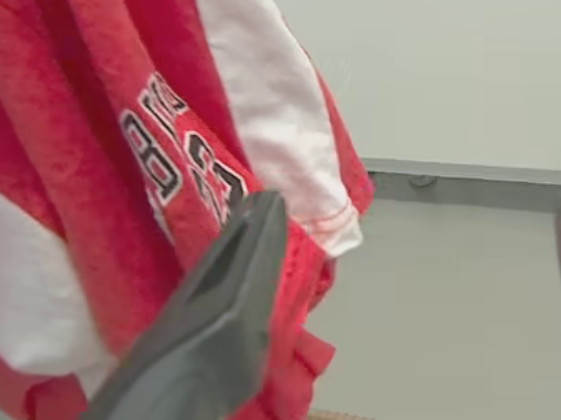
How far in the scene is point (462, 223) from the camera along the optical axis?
0.823m

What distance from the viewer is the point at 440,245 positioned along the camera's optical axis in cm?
80.2

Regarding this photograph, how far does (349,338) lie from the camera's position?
2.388 feet

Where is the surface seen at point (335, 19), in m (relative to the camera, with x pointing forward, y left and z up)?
(0.737, -0.061, 0.211)

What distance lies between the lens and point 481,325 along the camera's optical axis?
0.693 metres

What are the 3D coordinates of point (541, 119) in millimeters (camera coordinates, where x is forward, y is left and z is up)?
(702, -285, 98)

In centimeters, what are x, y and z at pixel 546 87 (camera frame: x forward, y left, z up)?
(67.5, -28.1, 12.9)

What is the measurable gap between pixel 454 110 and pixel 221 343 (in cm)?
69.8

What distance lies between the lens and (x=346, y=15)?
0.729 metres

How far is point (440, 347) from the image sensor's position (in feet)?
2.248

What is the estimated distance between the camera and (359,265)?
0.810 metres

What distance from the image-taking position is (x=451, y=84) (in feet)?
2.376

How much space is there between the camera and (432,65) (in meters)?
0.719
